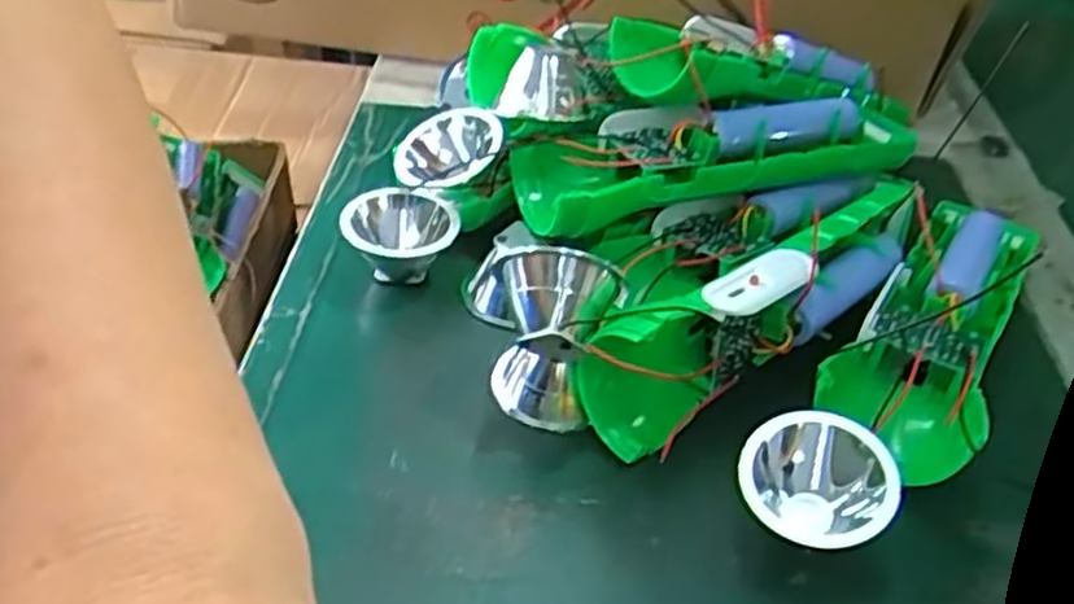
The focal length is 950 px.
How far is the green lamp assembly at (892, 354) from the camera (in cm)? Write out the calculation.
Opposite edges: (1018, 223), (796, 544)
Physical size ≈ 13.7 cm
Size in the image = √((1018 − 796)² + (544 − 223)²) = 390 px
Depth = focal length × physical size / size in the image = 950 × 13.7 / 390 = 33.4 cm
